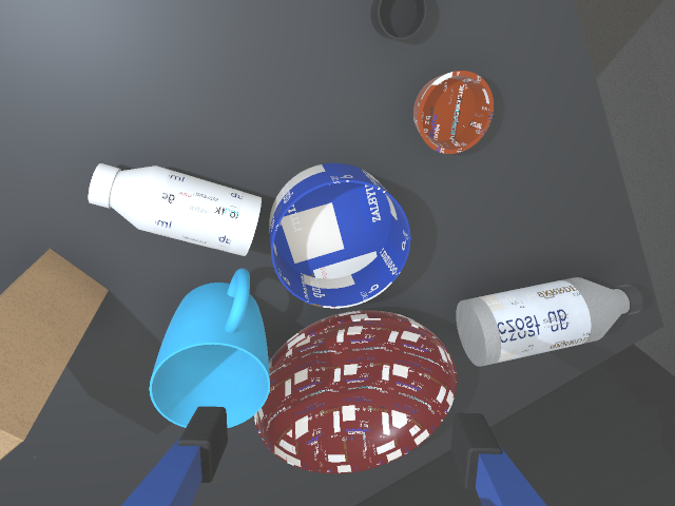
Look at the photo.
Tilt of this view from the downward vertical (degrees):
29 degrees
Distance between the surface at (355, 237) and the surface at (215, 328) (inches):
6 in
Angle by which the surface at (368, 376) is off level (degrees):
0 degrees
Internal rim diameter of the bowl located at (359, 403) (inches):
8 in
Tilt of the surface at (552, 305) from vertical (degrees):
31 degrees
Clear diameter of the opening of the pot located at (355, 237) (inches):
4 in
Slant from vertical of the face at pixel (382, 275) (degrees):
1 degree
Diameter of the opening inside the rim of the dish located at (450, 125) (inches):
2 in
